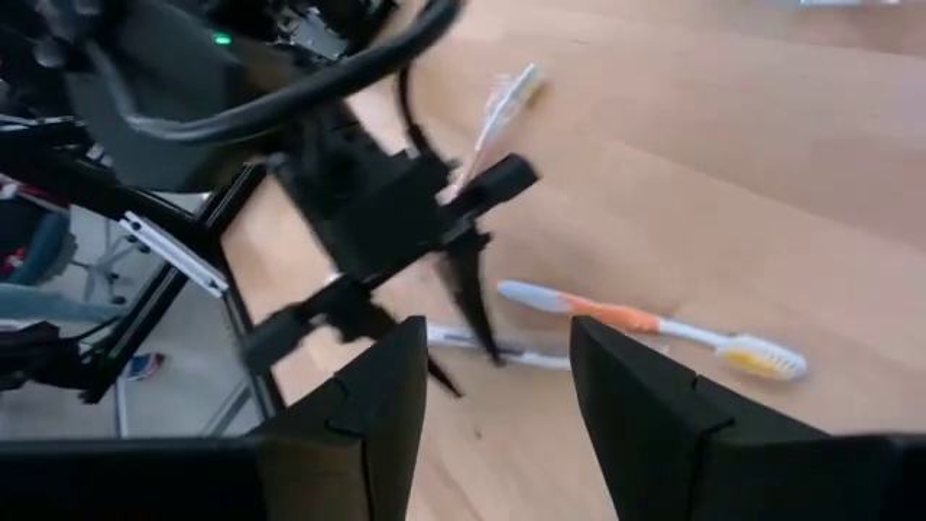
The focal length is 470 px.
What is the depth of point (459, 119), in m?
0.431
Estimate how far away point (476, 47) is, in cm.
46.3
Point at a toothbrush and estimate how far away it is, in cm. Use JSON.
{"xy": [763, 359], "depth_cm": 21.6}
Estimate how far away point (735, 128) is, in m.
0.271
